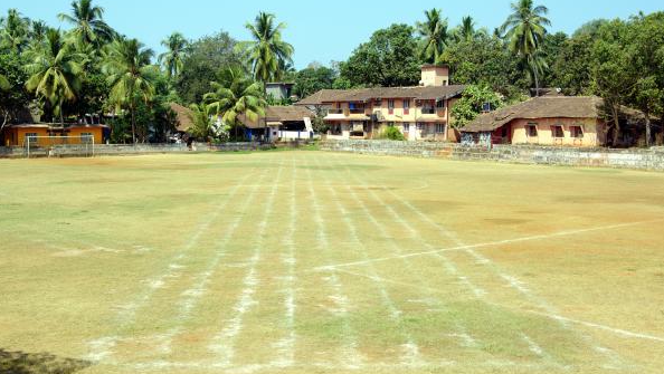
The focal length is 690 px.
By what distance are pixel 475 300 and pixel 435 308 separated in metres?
0.94

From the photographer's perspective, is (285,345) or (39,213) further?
(39,213)

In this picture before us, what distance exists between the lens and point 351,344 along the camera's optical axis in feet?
30.7

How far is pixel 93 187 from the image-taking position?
1318 inches

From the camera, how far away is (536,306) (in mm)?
11468

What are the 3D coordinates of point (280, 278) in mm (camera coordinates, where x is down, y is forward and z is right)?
(1777, 13456, -1008)

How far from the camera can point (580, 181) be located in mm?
37600

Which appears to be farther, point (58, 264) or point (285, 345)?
point (58, 264)

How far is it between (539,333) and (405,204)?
643 inches

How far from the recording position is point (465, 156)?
2344 inches

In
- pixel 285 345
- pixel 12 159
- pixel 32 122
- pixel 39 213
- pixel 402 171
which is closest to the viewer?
pixel 285 345

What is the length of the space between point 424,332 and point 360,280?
11.4 feet

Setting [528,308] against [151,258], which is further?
[151,258]

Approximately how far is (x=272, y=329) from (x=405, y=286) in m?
3.58

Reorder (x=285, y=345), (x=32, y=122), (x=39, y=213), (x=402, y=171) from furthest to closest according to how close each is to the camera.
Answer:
(x=32, y=122) > (x=402, y=171) > (x=39, y=213) > (x=285, y=345)

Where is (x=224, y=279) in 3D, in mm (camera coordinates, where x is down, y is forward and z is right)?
(1781, 13312, -2071)

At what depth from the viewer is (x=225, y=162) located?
186 ft

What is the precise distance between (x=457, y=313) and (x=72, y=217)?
1548 cm

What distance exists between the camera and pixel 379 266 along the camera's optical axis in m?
14.7

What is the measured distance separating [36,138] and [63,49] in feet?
30.8

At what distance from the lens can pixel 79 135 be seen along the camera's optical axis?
73.8 m

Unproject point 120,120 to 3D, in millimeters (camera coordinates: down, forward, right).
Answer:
(-7663, 78943, -24205)

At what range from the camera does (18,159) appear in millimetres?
62020
